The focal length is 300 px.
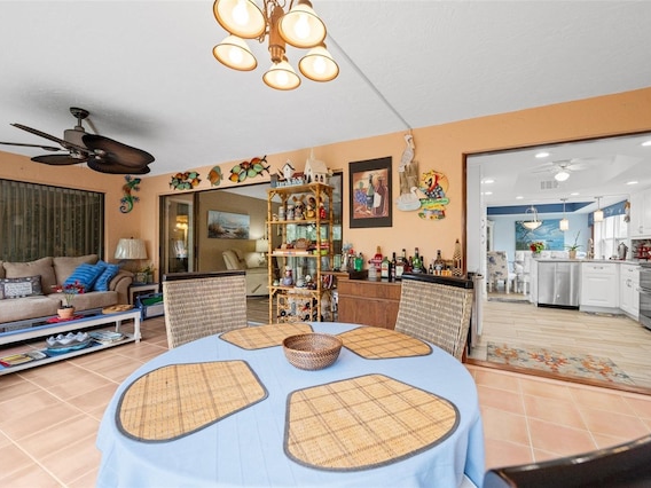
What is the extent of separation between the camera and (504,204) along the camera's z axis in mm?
8045

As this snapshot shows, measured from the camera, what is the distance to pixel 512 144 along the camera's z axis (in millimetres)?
2640

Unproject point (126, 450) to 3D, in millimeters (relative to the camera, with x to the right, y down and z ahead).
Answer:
(-417, 436, 658)

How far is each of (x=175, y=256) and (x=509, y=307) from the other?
6151mm

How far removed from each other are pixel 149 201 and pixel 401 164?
4.41m

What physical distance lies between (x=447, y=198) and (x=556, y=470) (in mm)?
2911

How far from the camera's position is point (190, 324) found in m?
1.76

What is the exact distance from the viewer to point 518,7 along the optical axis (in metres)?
1.49

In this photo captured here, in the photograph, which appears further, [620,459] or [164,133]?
[164,133]

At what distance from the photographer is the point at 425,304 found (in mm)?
1601

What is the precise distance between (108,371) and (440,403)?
3.13 m

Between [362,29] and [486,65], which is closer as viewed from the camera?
[362,29]

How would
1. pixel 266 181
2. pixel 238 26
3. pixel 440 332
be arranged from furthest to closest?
pixel 266 181 → pixel 440 332 → pixel 238 26

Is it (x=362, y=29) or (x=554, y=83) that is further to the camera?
(x=554, y=83)

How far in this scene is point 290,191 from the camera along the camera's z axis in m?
3.86

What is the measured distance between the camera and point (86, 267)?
14.3 ft

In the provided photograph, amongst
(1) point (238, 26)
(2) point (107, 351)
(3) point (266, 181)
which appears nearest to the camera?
(1) point (238, 26)

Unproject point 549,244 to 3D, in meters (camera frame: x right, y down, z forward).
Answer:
(6.88, 0.01, 8.83)

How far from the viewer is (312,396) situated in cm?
87

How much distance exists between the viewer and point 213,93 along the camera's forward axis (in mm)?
2484

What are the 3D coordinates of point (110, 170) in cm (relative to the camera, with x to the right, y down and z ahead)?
(-201, -70, 294)

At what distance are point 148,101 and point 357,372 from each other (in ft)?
9.25

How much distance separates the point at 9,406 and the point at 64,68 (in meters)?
2.43
